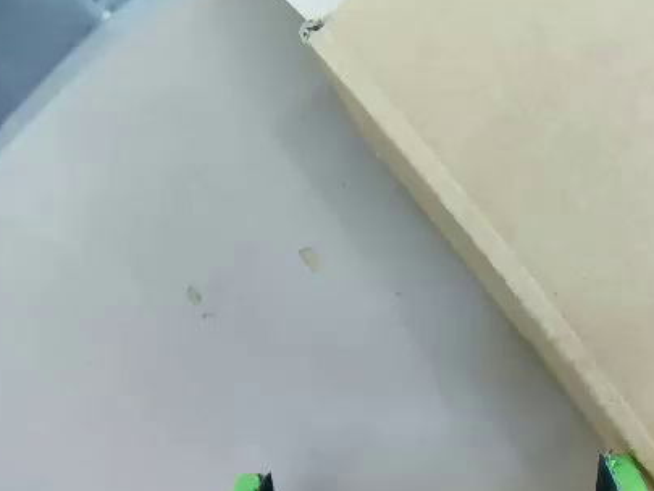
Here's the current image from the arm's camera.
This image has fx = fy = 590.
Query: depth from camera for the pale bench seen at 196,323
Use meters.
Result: The pale bench seen at 196,323 sits about 0.270 m away.
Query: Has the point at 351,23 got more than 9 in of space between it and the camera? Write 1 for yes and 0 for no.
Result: 0
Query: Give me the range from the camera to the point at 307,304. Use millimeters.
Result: 255 mm from the camera.
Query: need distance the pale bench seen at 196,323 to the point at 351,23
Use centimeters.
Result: Around 16.4 cm, point to point.
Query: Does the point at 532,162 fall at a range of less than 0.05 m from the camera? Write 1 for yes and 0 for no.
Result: 0
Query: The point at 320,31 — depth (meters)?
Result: 0.163 m from the camera.
